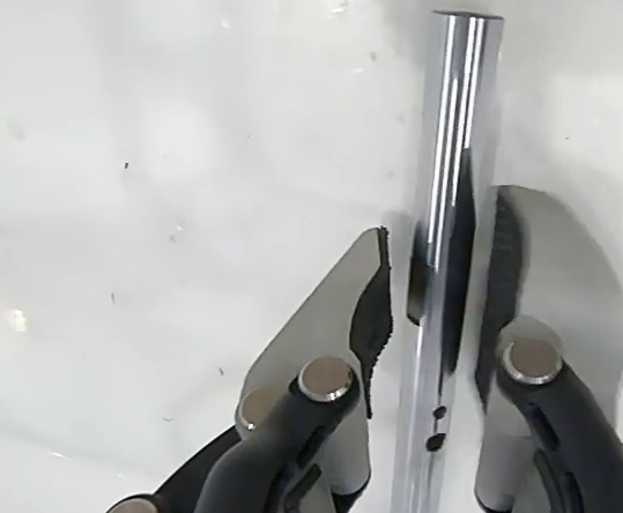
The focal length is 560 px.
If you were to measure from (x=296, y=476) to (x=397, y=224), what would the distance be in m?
0.064

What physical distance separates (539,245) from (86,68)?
0.349 feet

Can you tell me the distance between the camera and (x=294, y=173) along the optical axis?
0.432ft

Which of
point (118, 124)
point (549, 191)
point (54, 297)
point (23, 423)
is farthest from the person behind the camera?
point (23, 423)

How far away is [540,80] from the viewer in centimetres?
10.5

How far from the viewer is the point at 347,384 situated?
88 mm

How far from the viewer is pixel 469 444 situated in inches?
5.94

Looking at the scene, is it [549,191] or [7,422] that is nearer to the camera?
[549,191]

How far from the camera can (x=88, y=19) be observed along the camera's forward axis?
0.130m

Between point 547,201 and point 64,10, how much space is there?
0.362ft

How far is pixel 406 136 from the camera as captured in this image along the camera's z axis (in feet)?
0.393

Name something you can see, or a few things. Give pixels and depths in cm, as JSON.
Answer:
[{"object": "steel rod", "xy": [454, 134], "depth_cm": 11.1}, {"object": "tray", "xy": [26, 53], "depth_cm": 13.8}]

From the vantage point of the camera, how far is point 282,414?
87 millimetres

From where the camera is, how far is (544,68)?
4.08 inches

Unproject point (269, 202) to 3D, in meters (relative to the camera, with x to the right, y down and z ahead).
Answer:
(-0.011, -0.012, 0.137)

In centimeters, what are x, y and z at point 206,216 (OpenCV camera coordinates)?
(-2.6, -0.9, 14.4)

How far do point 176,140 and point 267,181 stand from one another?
0.87 inches
